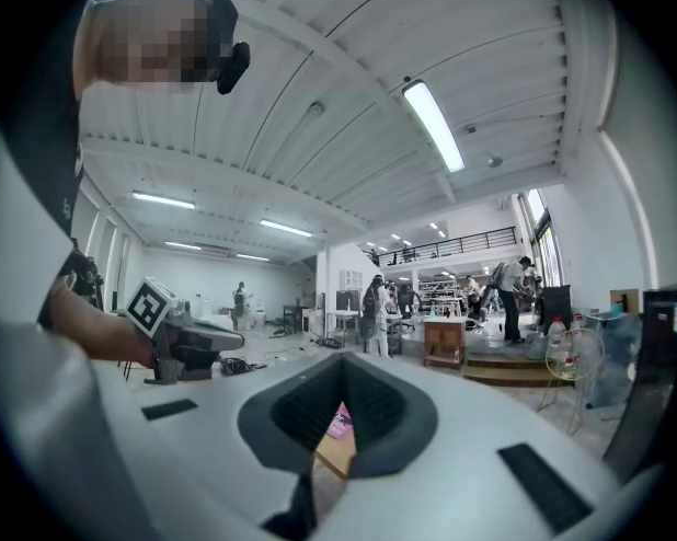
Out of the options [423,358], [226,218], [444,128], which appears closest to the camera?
[444,128]

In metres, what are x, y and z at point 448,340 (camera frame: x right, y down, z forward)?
(1.622, 1.037, 2.055)

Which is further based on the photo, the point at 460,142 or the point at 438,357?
the point at 438,357

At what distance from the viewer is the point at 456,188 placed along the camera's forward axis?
2.278 meters

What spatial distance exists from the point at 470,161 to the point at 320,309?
15.446 feet

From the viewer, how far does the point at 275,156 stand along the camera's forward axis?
179.9 centimetres

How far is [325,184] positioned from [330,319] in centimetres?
343.4

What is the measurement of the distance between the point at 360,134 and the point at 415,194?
1577 mm

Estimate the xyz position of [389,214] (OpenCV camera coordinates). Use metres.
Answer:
(1.100, -1.224, 3.364)

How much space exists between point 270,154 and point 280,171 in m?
0.336

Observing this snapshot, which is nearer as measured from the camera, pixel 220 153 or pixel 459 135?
pixel 459 135

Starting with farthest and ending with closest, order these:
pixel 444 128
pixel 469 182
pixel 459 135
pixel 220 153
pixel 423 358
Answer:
1. pixel 423 358
2. pixel 469 182
3. pixel 220 153
4. pixel 459 135
5. pixel 444 128

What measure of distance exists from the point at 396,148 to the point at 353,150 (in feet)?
1.727

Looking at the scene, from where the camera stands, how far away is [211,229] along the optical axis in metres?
3.859

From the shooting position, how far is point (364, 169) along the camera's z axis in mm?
2081

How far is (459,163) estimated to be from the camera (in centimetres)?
137.9

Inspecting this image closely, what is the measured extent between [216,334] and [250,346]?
12.872 ft

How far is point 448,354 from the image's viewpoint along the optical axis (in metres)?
2.194

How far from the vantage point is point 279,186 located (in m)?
2.381

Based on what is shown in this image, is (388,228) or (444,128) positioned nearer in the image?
(444,128)

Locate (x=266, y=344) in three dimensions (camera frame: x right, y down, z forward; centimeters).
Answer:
(-171.1, 176.0, 356.5)

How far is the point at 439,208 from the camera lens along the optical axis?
2569 millimetres

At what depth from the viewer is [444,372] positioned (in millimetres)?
1916
